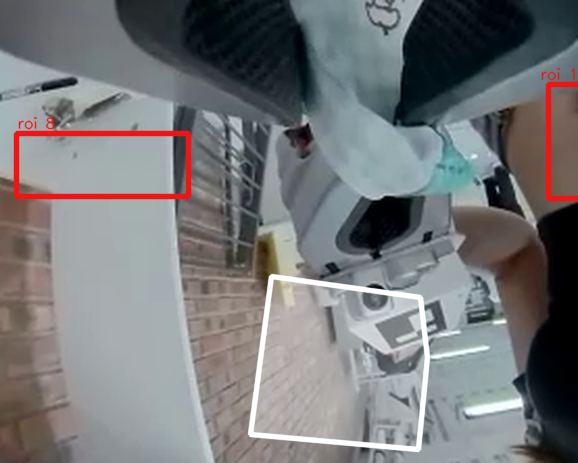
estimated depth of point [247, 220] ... 45.6 inches.
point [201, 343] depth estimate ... 35.5 inches.
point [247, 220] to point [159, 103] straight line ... 28.9 inches.
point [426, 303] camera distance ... 7.7 inches.
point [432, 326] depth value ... 8.5 inches.
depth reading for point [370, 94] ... 4.3 inches.
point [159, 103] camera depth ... 17.4 inches.
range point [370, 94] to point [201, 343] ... 36.4 inches.
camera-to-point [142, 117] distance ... 17.5 inches.
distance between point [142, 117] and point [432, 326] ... 18.2 inches.
